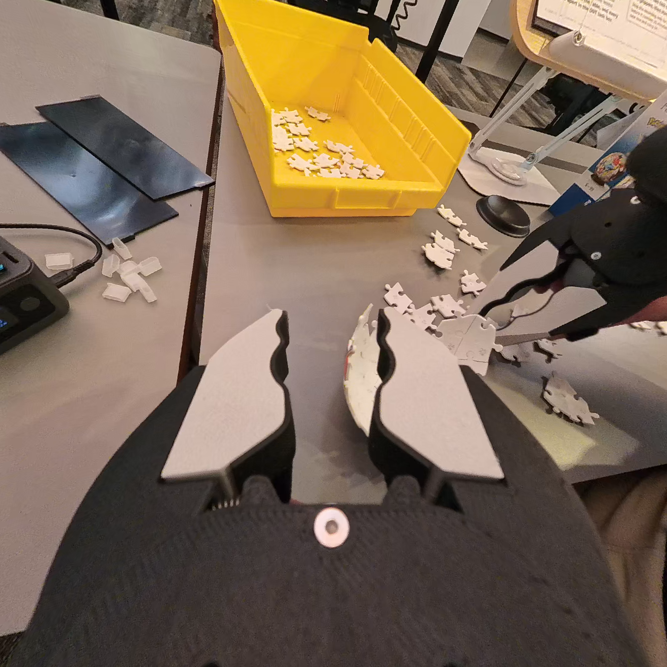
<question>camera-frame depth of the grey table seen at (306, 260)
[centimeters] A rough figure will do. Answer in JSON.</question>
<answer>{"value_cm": 28}</answer>
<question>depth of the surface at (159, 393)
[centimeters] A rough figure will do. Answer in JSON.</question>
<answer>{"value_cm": 20}</answer>
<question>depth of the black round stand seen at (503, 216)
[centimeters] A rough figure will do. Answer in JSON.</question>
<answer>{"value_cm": 41}</answer>
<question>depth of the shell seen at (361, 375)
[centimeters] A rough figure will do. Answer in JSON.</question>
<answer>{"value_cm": 18}</answer>
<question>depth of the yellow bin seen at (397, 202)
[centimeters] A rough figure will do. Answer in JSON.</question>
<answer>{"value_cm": 31}</answer>
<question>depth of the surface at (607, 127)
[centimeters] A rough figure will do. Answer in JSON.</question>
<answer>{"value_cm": 257}</answer>
